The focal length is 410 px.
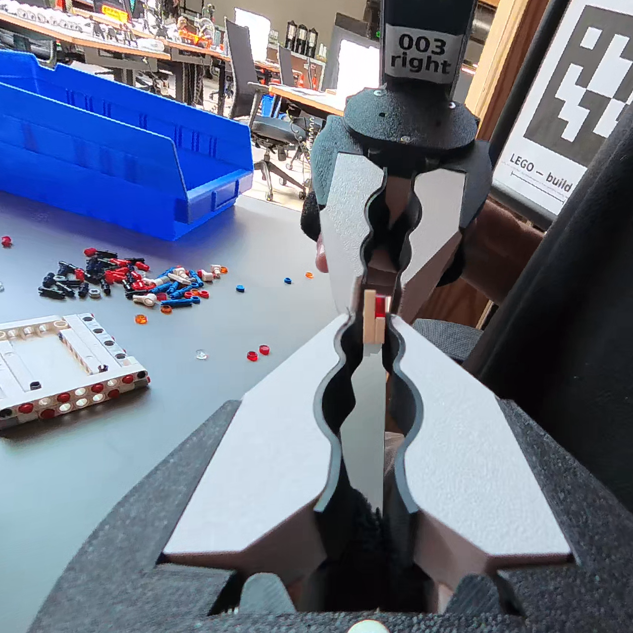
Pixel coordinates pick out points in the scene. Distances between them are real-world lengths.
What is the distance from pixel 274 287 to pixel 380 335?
31.0 cm

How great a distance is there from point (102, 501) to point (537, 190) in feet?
2.056

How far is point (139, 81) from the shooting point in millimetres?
4116

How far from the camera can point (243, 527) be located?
0.218ft

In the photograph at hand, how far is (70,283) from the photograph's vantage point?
1.166 ft

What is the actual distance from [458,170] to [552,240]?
0.080 m

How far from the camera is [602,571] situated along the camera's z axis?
0.169 ft

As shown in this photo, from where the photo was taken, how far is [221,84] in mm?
4797

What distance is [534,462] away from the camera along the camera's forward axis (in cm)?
7.2

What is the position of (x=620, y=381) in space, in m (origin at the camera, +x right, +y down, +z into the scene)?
(0.143, 0.031, 0.169)

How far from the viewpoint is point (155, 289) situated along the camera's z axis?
1.207ft

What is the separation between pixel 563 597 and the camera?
49 mm

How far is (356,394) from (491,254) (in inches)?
6.40

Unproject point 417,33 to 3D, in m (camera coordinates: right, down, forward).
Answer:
(0.052, -0.136, 0.212)

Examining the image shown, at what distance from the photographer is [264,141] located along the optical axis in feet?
10.976

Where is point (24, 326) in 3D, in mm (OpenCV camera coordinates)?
(-181, 10, 291)
